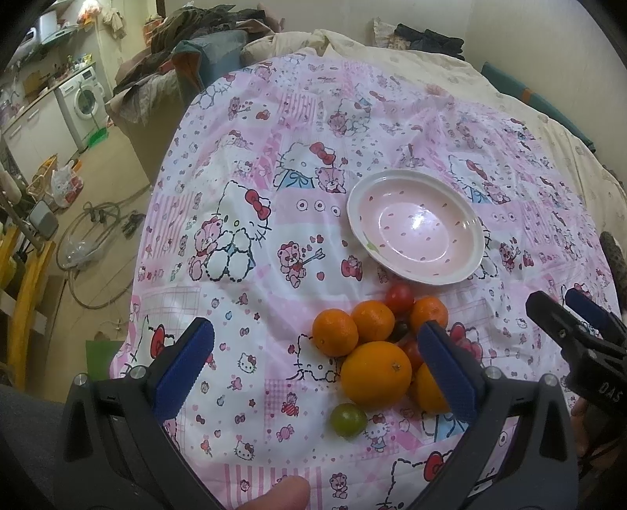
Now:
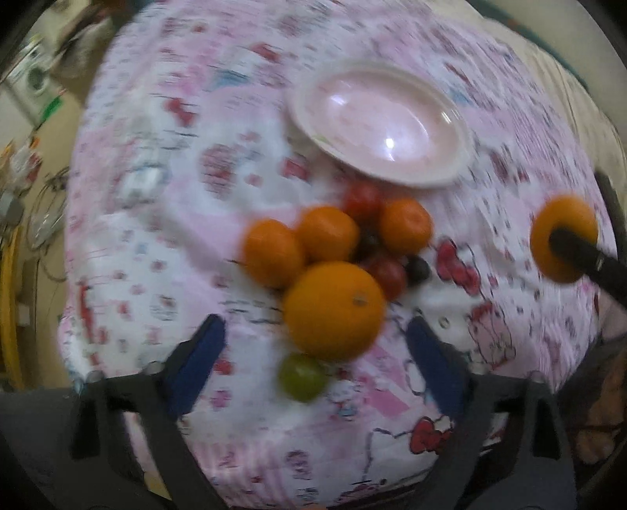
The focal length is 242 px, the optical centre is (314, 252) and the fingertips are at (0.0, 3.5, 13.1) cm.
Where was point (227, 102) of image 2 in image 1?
[296, 203]
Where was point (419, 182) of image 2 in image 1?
[441, 281]
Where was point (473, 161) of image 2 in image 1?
[484, 258]
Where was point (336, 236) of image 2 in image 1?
[381, 324]
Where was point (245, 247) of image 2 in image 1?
[314, 326]
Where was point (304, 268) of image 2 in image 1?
[357, 345]
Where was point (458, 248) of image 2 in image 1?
[467, 330]
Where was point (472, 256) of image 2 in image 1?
[477, 336]
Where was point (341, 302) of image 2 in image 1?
[383, 367]
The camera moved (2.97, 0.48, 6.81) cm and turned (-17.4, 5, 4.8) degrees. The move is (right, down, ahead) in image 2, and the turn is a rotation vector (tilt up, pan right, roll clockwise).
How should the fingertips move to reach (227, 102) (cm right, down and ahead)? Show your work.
Match in image 1: (296, 203)
Lens distortion: too large to triangulate
Estimated depth ≈ 19.7 cm
Right of the camera ≈ -8.7 cm
Down from the camera ≈ -14.9 cm
Offset = (right, down, depth) - fingertips = (-8.7, -14.9, 19.7) - (0.0, 3.5, 13.1) = (-8.7, -18.4, 6.6) cm
Is that point where the fingertips would close? no
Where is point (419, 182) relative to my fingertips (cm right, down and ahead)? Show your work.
Match in image 1: (441, 281)
Lens distortion: too large to triangulate
Estimated depth ≈ 17.5 cm
Right of the camera ≈ 8.4 cm
Down from the camera ≈ -5.6 cm
Offset = (right, down, depth) - fingertips = (8.4, -5.6, 17.5) - (0.0, 3.5, 13.1) = (8.4, -9.1, 4.4) cm
Is that point where the fingertips would close? no
